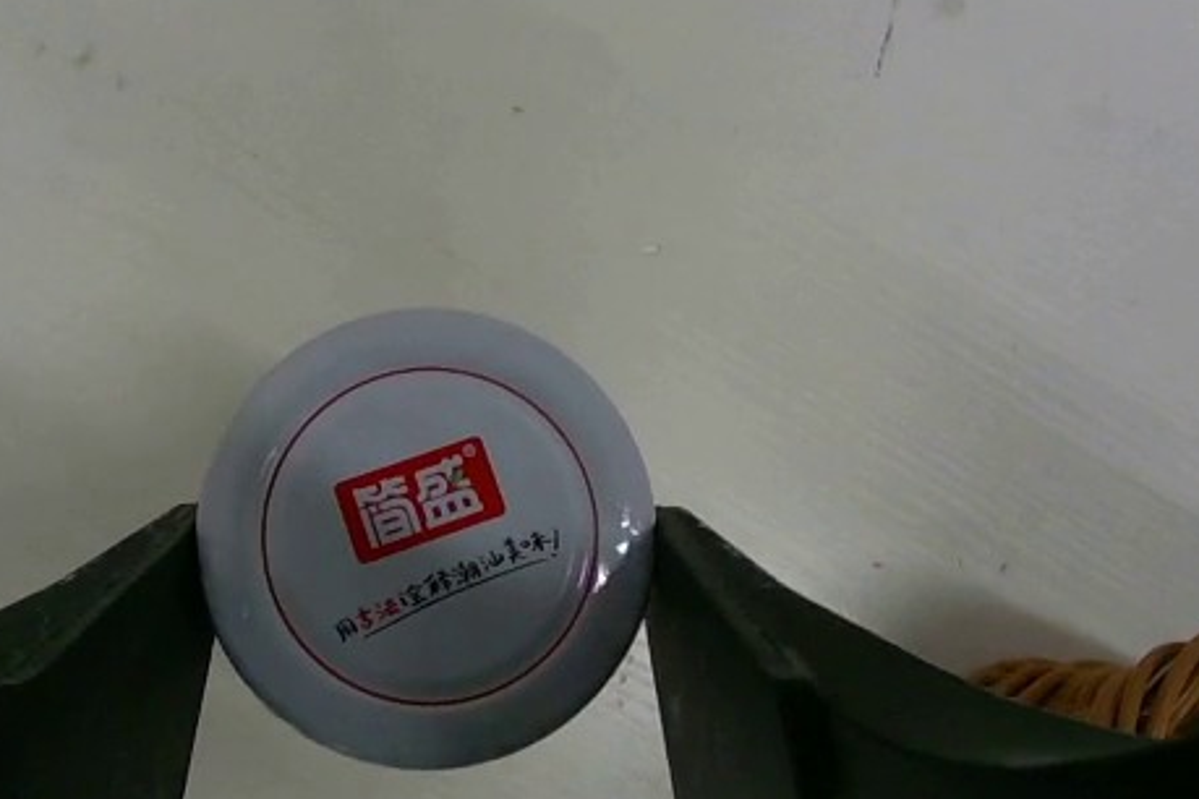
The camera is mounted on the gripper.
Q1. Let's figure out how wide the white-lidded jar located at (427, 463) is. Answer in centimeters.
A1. 6.1

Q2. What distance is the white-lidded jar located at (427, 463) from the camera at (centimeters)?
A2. 13.5

